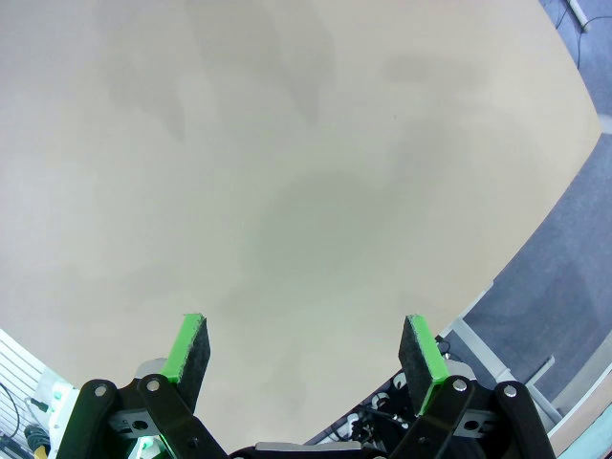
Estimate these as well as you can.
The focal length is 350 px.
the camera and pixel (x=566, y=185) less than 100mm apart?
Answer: No
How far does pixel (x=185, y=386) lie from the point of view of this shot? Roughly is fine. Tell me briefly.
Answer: It's about 94mm away.
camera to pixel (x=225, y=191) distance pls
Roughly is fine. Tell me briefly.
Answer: Around 244mm.
